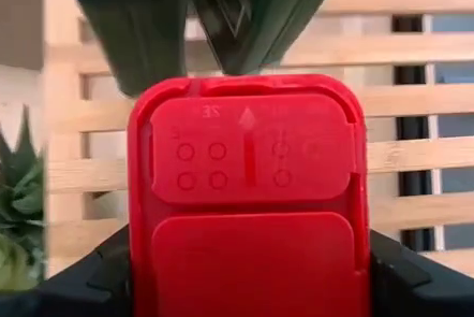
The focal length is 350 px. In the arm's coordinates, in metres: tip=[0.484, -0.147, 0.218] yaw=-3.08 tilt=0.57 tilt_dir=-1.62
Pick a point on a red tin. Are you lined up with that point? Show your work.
Red tin: at (248, 186)
Where the gripper would land: (234, 224)
Offset right in the picture ≈ -0.005 m (as if seen from straight overhead; perspective puts the point's pixel right of the landing spot)
Offset up in the picture ≈ 0.005 m
Picture right, in the arm's axes = (cos(yaw), sin(yaw)) = (cos(-3.08), sin(-3.08)) = (-0.998, -0.062)
Picture up, in the arm's axes = (-sin(yaw), cos(yaw)) = (0.062, -0.998)
Move = offset right × picture right + offset up × picture up = -0.005 × (-0.998, -0.062) + 0.005 × (0.062, -0.998) = (0.005, -0.005) m
Goal = tip + move = (0.484, -0.147) + (0.005, -0.005) = (0.489, -0.152) m
Length of the move = √(0.005² + (-0.005)²) = 0.007 m
Lined up (within 0.02 m)? 0.007 < 0.02, so yes
